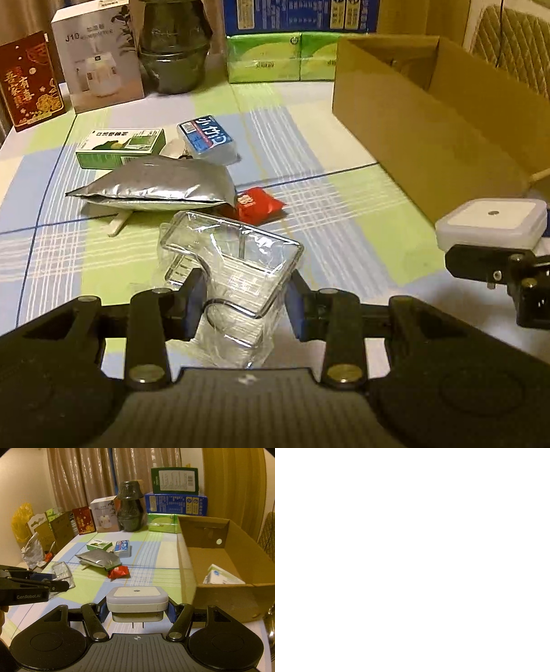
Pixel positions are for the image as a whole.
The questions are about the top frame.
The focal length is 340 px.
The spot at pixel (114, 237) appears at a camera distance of 324 mm.
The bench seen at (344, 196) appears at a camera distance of 375 mm.
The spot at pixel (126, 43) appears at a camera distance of 440 mm.
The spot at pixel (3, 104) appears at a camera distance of 1097 mm.
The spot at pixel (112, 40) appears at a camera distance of 426 mm.
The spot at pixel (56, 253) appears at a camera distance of 302 mm.
